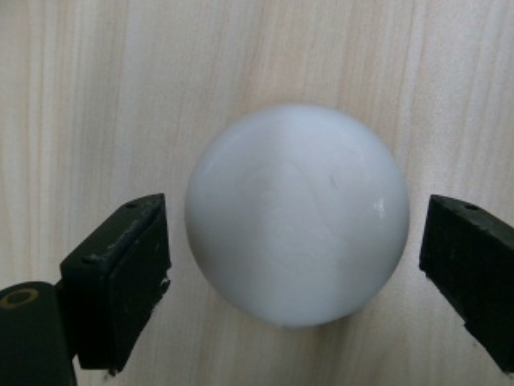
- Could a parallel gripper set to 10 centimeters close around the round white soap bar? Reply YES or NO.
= YES
